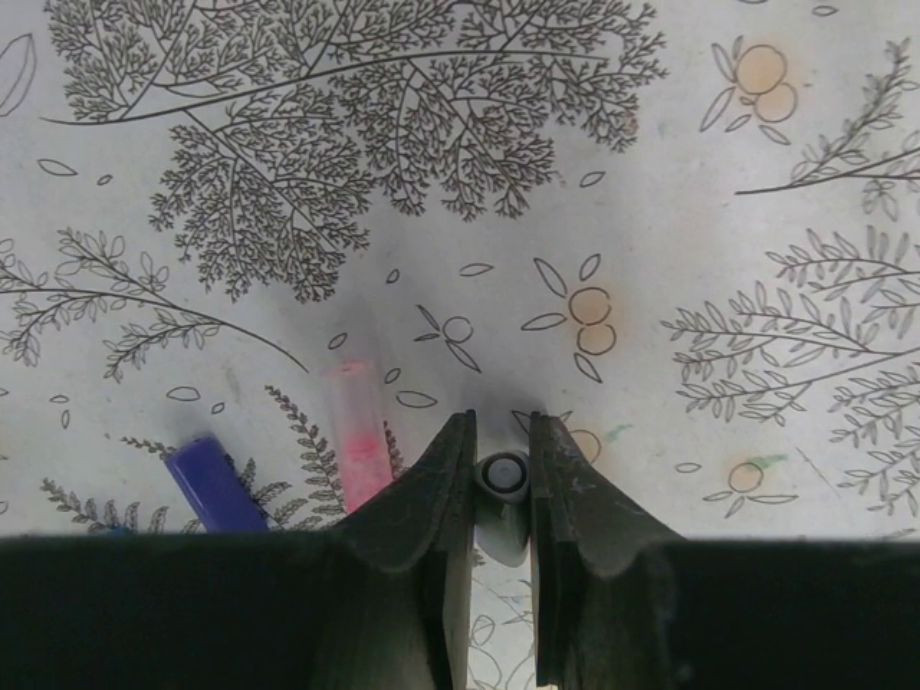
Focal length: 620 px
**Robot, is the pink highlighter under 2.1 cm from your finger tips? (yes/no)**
No

